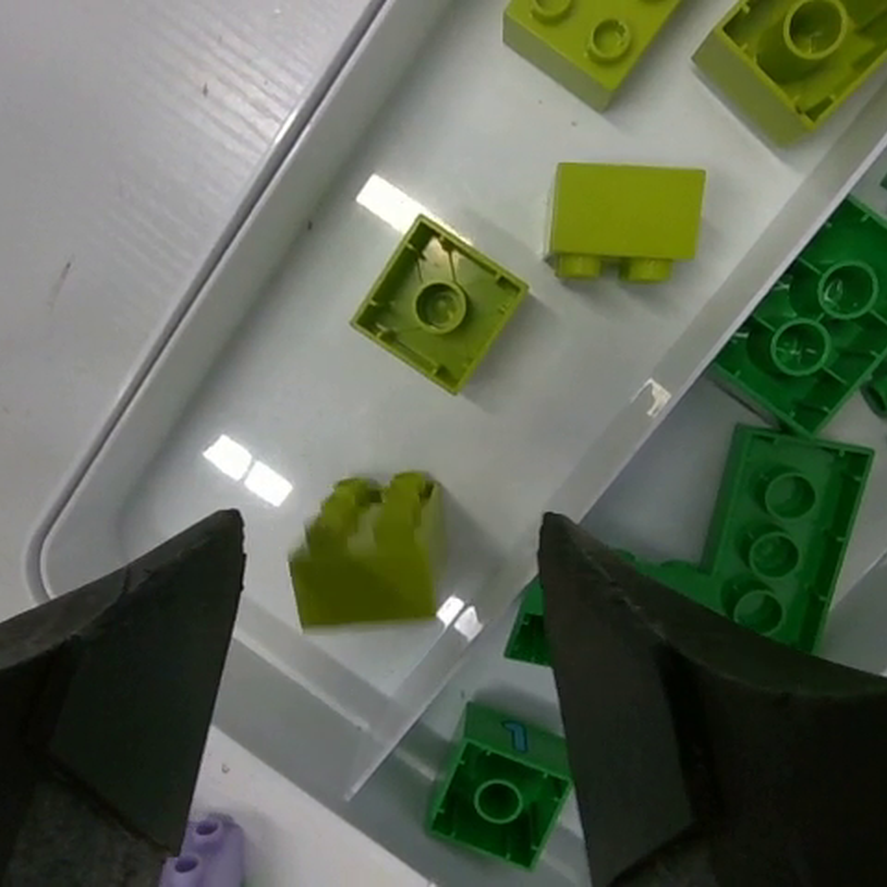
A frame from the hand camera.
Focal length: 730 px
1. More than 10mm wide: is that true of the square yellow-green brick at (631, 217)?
Yes
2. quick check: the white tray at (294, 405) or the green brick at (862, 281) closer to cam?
The green brick
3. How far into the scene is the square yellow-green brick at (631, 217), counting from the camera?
159mm
